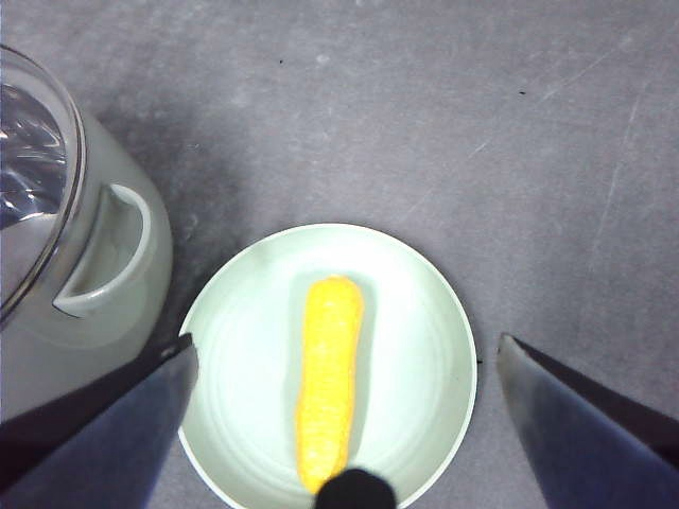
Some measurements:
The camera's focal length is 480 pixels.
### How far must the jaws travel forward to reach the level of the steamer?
About 10.4 centimetres.

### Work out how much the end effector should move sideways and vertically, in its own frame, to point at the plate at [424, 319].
To line the gripper up with the plate at [424, 319] in its own frame, it should move 5.5 centimetres right and 9.4 centimetres down.

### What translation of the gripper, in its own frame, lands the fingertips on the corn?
That's 1.0 centimetres left, 10.4 centimetres down and 13.5 centimetres forward.

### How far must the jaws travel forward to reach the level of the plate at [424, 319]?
I'd say 18.3 centimetres.

